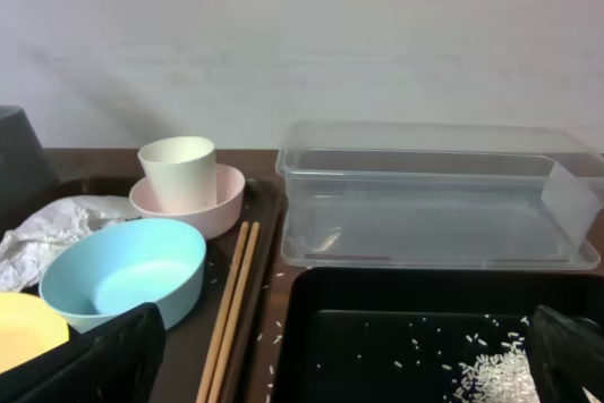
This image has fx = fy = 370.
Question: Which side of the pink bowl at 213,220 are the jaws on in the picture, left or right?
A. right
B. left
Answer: A.

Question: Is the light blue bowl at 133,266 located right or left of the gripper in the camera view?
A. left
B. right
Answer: A.

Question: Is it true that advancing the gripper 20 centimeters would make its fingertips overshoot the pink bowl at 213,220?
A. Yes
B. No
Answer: B.

